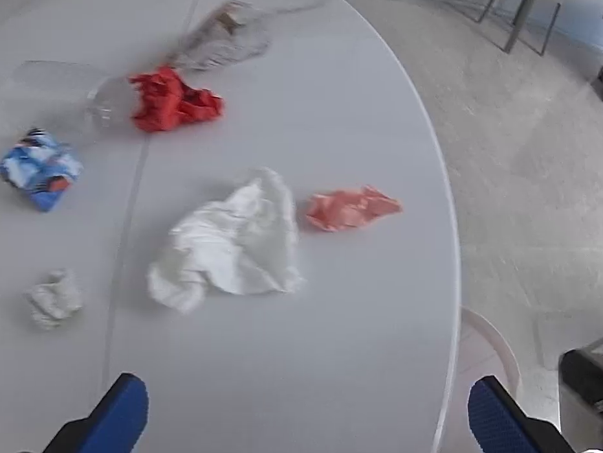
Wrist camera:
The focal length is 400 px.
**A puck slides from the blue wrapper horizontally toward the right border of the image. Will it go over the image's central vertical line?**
Yes

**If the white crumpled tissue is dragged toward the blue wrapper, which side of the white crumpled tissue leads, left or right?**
Left

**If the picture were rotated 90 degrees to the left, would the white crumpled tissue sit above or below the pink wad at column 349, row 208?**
Below

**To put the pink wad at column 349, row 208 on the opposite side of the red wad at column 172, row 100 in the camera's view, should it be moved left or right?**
Left

